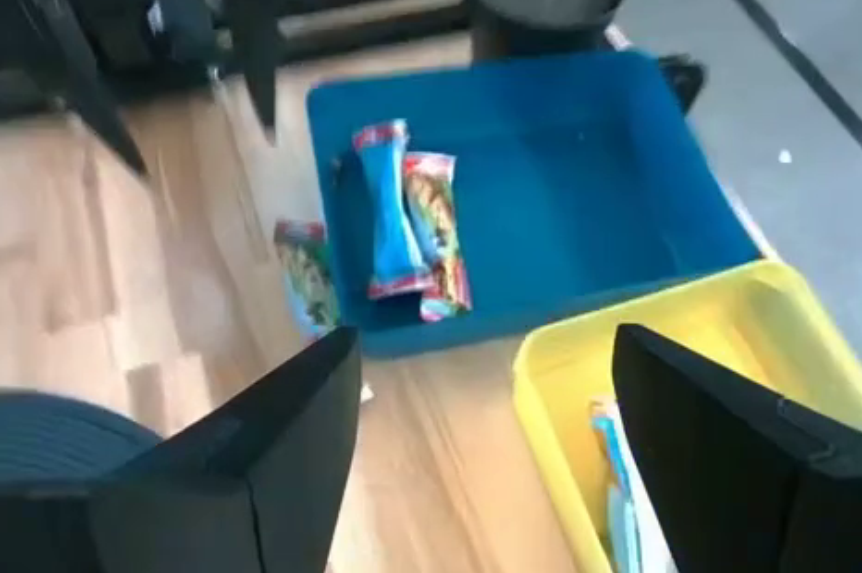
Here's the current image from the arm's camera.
Determine how far the end effector tips are from the black pot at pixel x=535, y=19.
A. 0.352m
B. 0.755m
Answer: A. 0.352m
